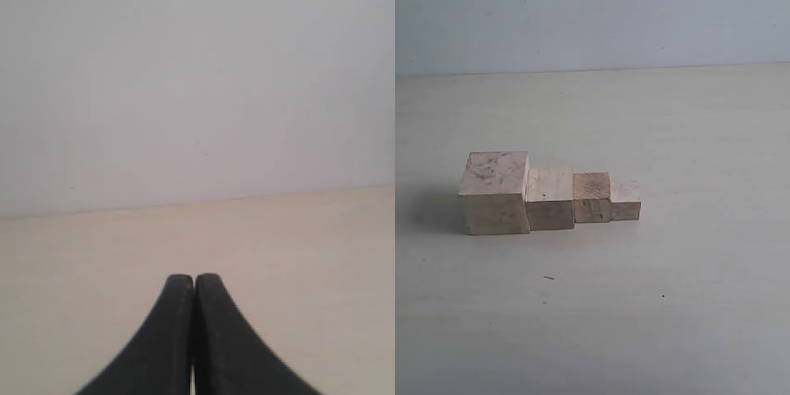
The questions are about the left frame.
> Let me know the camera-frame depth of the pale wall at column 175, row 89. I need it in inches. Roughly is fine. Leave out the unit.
24
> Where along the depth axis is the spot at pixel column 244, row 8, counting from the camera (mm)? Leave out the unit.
555
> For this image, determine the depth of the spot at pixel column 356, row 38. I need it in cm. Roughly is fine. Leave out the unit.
59
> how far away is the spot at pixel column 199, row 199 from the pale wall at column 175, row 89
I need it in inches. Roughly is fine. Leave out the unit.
7
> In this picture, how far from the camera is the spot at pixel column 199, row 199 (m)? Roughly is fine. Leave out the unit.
0.69
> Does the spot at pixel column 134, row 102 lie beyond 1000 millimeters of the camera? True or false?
False
